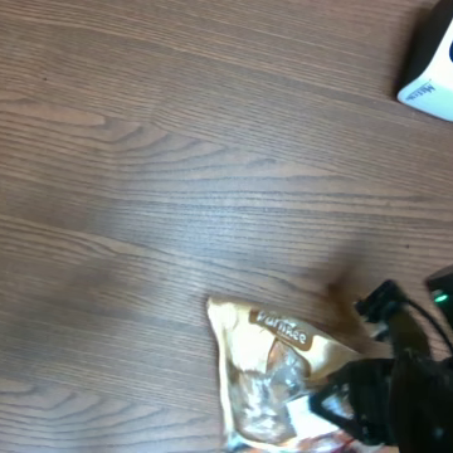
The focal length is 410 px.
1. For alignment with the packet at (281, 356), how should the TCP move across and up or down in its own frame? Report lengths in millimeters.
It's 114mm to the right and 230mm down in the gripper's frame.
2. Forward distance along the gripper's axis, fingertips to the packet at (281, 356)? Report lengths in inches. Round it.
Around 10in to go.
